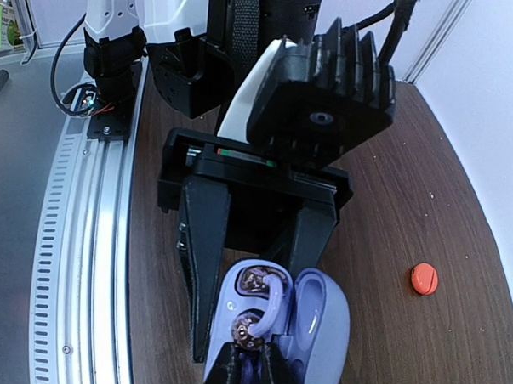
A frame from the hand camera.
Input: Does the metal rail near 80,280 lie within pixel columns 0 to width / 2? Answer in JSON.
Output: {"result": "yes"}
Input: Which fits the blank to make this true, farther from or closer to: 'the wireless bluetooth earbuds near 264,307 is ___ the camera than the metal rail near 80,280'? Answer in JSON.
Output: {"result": "closer to"}
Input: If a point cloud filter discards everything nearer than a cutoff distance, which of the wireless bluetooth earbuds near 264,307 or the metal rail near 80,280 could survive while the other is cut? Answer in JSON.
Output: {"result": "the metal rail"}
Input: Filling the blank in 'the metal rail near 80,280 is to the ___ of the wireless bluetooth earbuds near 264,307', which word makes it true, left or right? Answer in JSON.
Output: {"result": "left"}
